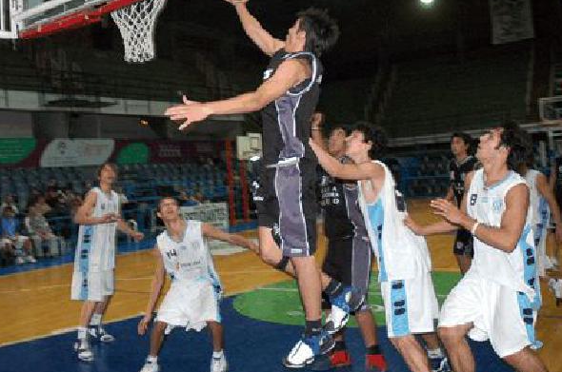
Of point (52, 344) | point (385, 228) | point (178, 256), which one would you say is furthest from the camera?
point (52, 344)

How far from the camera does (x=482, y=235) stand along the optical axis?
335 cm

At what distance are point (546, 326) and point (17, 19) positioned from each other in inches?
238

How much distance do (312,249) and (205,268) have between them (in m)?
1.46

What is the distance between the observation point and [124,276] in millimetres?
10473

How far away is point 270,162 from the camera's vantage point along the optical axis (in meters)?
4.06

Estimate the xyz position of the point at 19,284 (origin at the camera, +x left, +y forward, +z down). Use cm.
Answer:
(431, 1020, 163)

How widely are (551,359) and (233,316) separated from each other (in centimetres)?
342

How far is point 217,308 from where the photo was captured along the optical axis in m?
5.07

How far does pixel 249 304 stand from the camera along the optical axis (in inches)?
298

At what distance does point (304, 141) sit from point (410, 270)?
107cm

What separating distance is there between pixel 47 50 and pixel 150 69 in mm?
4656

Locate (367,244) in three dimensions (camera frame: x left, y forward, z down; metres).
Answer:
(-0.69, 4.94, 0.47)

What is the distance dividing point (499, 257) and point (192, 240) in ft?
8.66

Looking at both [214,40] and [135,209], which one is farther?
[214,40]

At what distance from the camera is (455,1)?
92.1 feet

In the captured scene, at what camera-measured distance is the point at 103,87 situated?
22283mm

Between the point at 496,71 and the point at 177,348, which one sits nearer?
the point at 177,348

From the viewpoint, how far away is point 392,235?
3.98m

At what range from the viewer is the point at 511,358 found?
328 centimetres

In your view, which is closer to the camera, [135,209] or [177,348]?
[177,348]

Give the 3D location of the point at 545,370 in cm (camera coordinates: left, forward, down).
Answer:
(-142, 327, 99)

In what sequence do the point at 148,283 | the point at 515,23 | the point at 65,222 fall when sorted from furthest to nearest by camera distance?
the point at 515,23
the point at 65,222
the point at 148,283
